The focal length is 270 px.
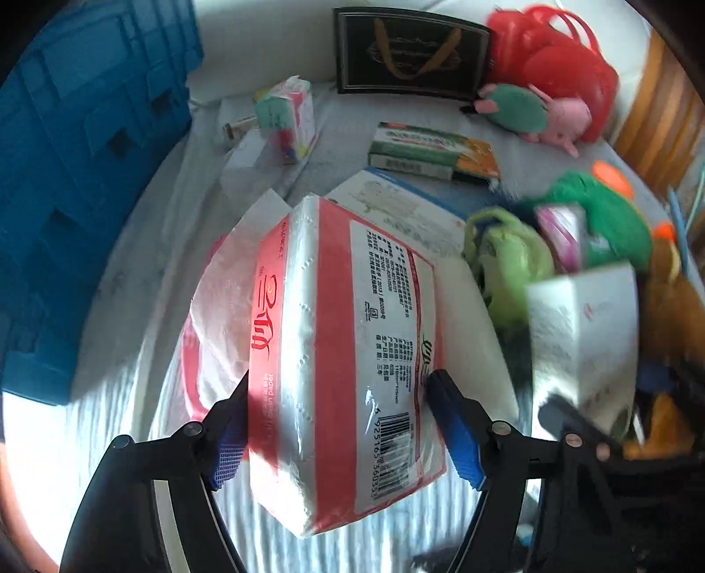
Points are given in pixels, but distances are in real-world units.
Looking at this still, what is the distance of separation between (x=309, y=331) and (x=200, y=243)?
19.7 centimetres

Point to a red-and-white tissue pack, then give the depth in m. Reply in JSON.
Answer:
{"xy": [339, 352], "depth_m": 0.087}

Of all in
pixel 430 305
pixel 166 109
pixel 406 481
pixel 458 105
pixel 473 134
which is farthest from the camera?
pixel 458 105

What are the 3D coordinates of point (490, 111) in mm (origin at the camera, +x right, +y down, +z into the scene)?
(225, -294, 308)

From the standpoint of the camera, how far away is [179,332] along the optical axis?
18.1 cm

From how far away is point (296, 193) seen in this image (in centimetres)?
25.1

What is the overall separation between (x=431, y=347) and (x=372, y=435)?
0.05 metres

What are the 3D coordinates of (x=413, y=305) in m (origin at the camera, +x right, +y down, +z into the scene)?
(0.029, 0.003, 0.118)

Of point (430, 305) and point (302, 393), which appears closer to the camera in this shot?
point (302, 393)

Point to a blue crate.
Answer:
[79, 185]

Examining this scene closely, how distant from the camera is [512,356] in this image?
0.523 feet

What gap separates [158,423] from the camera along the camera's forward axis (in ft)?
0.48

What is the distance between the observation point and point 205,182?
0.27 m

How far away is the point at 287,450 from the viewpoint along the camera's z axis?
0.244ft

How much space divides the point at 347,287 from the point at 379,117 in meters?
0.36

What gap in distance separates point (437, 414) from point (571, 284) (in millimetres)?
82

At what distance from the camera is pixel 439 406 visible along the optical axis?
0.10m

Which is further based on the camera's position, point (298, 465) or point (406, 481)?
point (406, 481)

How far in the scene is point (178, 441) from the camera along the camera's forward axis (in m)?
0.06
